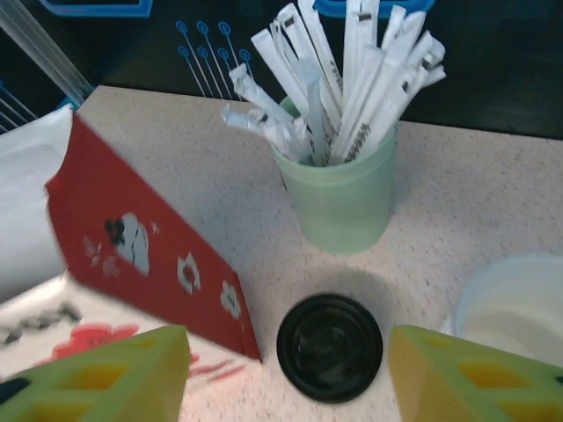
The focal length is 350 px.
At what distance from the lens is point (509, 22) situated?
32.4 centimetres

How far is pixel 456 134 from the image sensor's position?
1.435ft

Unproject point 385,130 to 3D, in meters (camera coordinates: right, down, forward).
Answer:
(0.074, -0.061, 0.248)

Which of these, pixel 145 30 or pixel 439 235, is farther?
pixel 145 30

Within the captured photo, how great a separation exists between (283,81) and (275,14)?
0.570 feet

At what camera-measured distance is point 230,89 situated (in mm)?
555

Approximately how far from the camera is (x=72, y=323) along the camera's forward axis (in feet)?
0.498

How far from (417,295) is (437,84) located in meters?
0.248

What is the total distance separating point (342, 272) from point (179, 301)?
0.205 m

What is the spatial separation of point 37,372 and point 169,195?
447mm

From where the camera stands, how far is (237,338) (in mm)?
304

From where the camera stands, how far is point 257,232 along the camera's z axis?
1.411ft

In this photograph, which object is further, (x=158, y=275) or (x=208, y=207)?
(x=208, y=207)

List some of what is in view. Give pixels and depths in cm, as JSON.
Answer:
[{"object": "pale green cup", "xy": [344, 198], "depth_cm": 29.4}]

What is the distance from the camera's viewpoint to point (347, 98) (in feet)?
0.986

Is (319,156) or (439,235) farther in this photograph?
(439,235)

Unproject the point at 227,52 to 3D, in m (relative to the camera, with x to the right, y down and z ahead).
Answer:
(-0.079, -0.233, 0.491)

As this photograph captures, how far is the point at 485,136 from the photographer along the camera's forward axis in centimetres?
42.7
